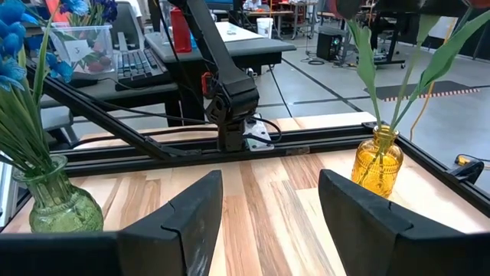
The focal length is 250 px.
Should a rope on the leaf at 445,54 be pulled rightwards to centre it in the frame?
=> No.
A caption banner slides in from one edge of the photo. From which edge, top or bottom, must it come to cover the green vase at 66,211 before the leaf at 445,54?
=> Bottom.
Trimming the image from the bottom edge upward, which of the leaf at 445,54 or the green vase at 66,211 stays visible longer?
=> The leaf.
Would light from a torch held at the green vase at 66,211 have to travel right or left across the picture to reach the leaf at 445,54?
=> Right.
During a left-to-right gripper sweep in the camera's view, is the green vase at 66,211 reached before or after the gripper's present spot?
=> Before.
